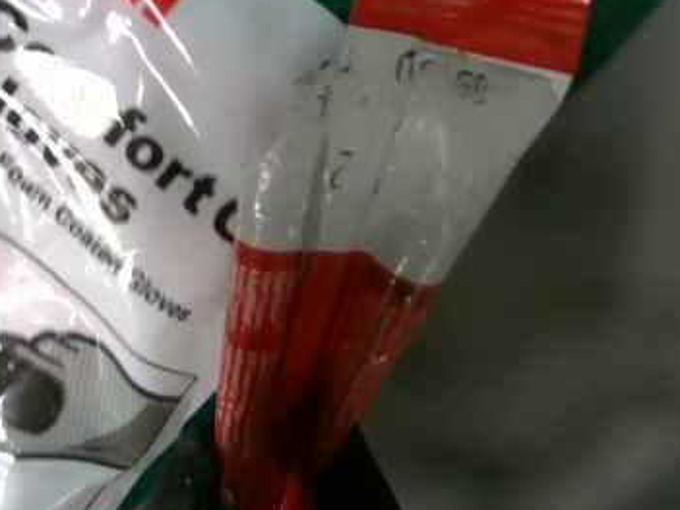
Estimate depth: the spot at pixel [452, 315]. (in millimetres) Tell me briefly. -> The range from the camera to the spot at pixel [452, 315] is 100 millimetres.
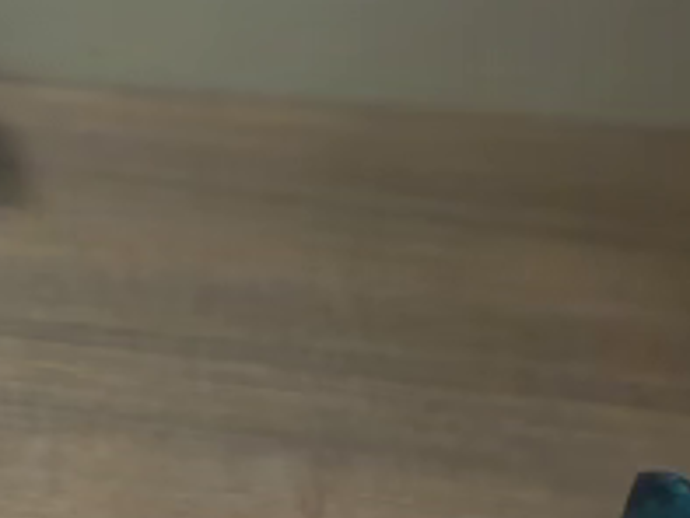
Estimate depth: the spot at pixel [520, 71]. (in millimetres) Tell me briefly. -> The range from the camera to the spot at pixel [520, 71] is 642 millimetres.
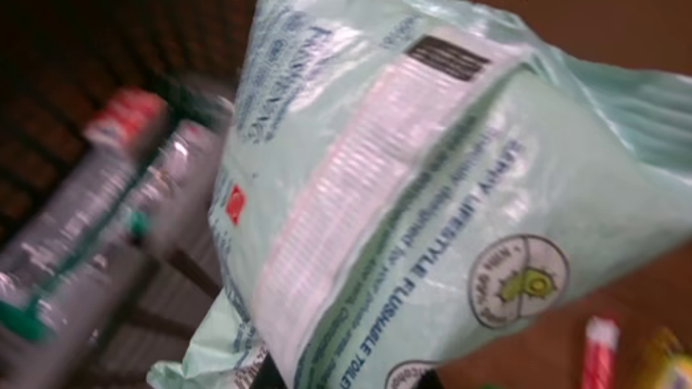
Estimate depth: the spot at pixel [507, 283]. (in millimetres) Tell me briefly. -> The range from the camera to the spot at pixel [507, 283] is 62 millimetres.
